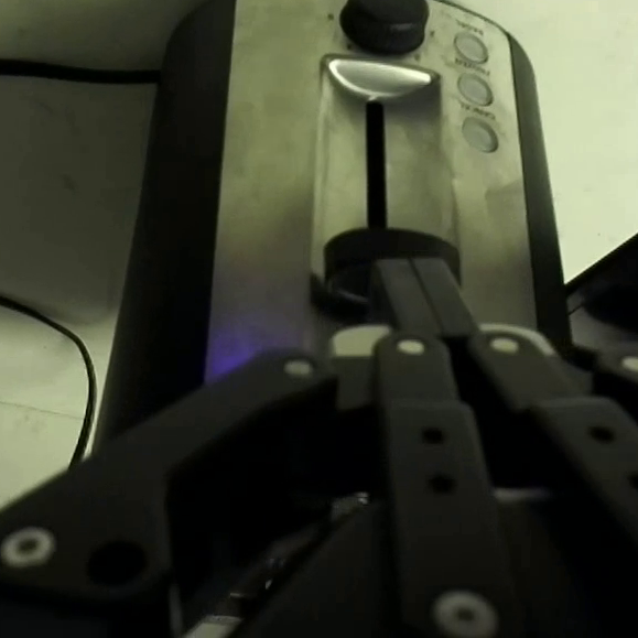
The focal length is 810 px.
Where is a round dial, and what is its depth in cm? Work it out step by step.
Location: (385, 15)
Opposite edges: (344, 6), (425, 26)
Apparent size = √((425 - 344)² + (26 - 6)²) = 83 px
Real size ≈ 2.8 cm
Distance = focal length × real size / apparent size = 810 × 2.8 / 83 = 27.3 cm
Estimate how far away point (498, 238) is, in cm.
24.6
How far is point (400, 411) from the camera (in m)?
0.10
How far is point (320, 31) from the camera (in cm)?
28.0
